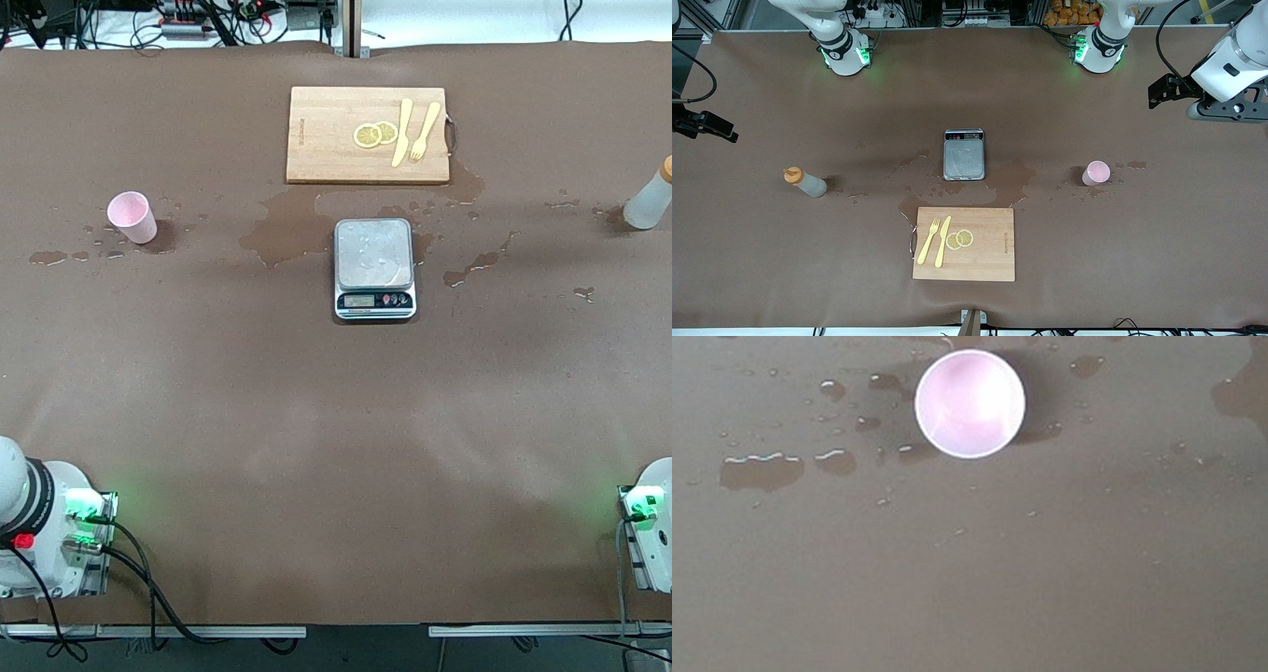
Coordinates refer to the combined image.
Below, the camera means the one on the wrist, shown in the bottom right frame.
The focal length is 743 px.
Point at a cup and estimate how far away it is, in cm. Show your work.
Pixel: (970, 403)
Opposite edges: (915, 405), (1024, 405)
Size in pixels = 1024 - 915 = 109 px
True size: about 8.0 cm
Depth = focal length * true size / size in pixels = 743 * 8.0 / 109 = 54.5 cm
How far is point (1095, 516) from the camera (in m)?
0.63
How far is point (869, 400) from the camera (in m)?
0.61
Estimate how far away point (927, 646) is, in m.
0.67
